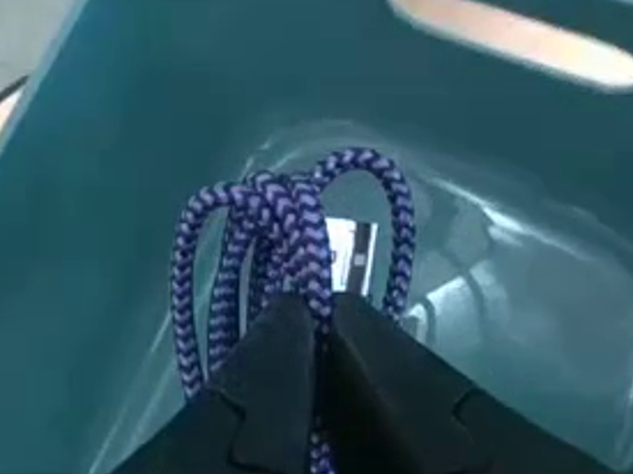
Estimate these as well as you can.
Q1. How far apart are the point at 618,396 and the point at 450,185 in real space, point to point?
A1. Approximately 6.2 cm.

Q2. Estimate the camera's range to the point at 450,185.
A2. Approximately 19.0 cm.

Q3. What's the range from the camera to the point at 378,3?
A3. Approximately 14.2 cm.

Q4. What distance separates the point at 26,67 from the camera?
A4. Approximately 128.1 cm.

